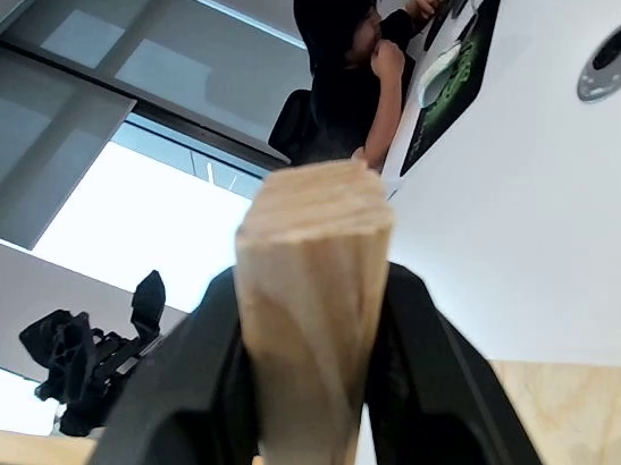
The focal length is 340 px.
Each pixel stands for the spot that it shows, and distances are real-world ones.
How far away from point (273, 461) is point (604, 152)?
0.851 ft

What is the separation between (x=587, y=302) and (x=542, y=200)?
0.321 ft

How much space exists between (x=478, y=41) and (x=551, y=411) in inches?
23.48

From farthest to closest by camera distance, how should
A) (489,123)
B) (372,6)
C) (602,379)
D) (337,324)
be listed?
(372,6), (489,123), (602,379), (337,324)

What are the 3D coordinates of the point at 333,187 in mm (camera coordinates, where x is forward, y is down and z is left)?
(73, -9, -5)

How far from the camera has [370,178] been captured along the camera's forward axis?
3.00 inches

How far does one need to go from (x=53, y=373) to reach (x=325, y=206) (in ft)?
1.12

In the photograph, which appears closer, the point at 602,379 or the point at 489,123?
the point at 602,379

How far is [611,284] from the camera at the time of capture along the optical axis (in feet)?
0.57

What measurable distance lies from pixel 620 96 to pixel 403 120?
0.70 metres

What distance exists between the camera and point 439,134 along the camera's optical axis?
567 mm

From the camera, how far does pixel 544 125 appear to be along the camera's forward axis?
29.6 cm

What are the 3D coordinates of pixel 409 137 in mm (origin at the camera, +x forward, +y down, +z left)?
(765, -205, -214)

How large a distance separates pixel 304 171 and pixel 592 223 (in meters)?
0.20

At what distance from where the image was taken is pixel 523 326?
22.0cm

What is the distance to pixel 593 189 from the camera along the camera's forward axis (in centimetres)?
21.4

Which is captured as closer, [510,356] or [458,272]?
[510,356]

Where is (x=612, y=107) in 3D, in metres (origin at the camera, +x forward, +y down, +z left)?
(0.228, -0.081, -0.195)

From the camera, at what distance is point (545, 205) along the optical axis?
250 millimetres

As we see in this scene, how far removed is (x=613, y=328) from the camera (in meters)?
0.16

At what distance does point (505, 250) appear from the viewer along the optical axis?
0.891 ft

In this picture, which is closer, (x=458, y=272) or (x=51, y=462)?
(x=51, y=462)

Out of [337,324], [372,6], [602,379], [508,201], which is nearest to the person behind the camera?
[337,324]
